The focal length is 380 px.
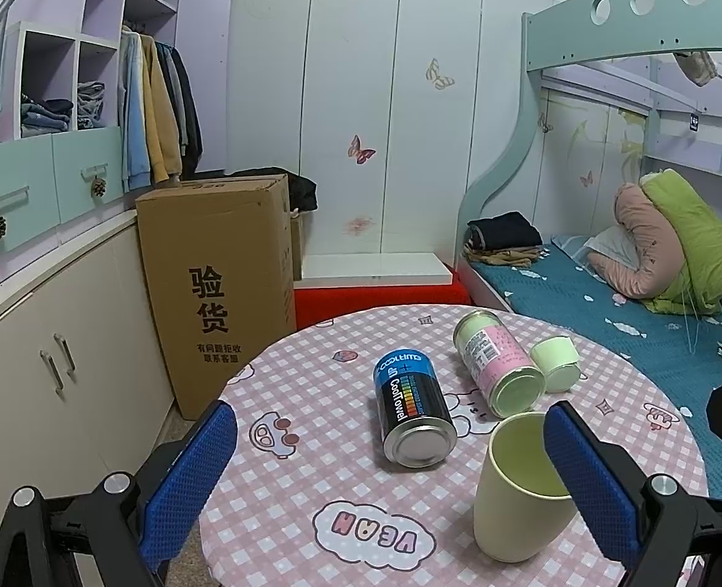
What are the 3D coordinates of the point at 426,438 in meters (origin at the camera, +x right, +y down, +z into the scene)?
(0.054, 0.123, 0.307)

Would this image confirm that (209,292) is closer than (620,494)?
No

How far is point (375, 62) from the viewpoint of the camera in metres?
1.521

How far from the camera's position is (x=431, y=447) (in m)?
0.311

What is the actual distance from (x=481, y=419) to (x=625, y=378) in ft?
0.780

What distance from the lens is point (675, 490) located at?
53 mm

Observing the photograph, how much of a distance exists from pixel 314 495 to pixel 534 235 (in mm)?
1624

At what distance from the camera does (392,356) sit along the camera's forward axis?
0.394 meters

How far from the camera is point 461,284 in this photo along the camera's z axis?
1.709 m

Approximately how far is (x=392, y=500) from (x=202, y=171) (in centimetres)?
165.4

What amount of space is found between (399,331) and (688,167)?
1958 mm

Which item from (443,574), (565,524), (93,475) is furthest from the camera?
(93,475)

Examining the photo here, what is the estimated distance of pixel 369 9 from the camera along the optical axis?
1.408 metres

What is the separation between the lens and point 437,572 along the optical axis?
8.97 inches

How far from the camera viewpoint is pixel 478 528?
0.229 meters

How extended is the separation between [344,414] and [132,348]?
916 mm

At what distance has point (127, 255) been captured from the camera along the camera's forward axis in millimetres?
997

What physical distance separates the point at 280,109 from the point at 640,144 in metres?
2.009

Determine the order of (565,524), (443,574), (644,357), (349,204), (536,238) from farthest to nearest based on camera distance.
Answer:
(349,204)
(536,238)
(644,357)
(443,574)
(565,524)

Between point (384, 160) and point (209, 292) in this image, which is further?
point (384, 160)

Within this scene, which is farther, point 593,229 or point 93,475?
point 593,229

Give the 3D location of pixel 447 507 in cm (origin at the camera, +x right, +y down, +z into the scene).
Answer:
(7.1, 18.3, 28.6)

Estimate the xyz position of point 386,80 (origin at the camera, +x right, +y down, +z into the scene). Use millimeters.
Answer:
(102, -971, 1560)
